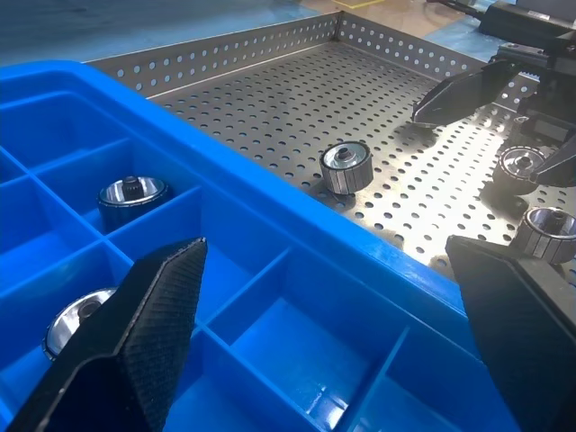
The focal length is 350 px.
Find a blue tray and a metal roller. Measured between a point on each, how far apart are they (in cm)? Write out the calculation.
Blue tray: pixel (325, 332), depth ≈ 16.8 cm
Metal roller: pixel (346, 162), depth ≈ 24.4 cm
Offset across the image ≈ 9.7 cm
Depth offset = 24.4 - 16.8 = 7.6 cm
Distance = sqrt(offset across the image^2 + depth offset^2) = sqrt(9.7^2 + 7.6^2) = 12.3 cm
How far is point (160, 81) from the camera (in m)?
0.328
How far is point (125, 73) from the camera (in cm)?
30.0
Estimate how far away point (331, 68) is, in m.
0.439
